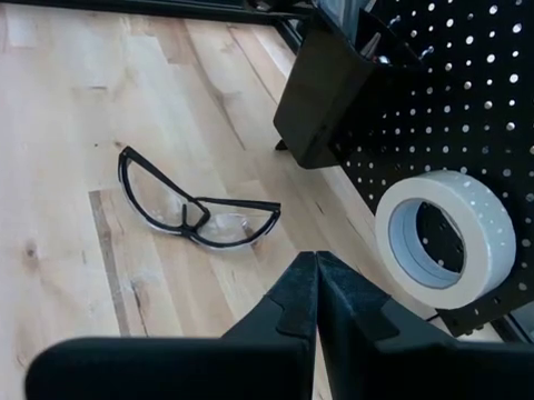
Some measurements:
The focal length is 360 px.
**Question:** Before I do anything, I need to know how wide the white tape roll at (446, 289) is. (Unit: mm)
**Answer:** 112

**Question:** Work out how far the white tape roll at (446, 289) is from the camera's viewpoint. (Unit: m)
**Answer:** 0.294

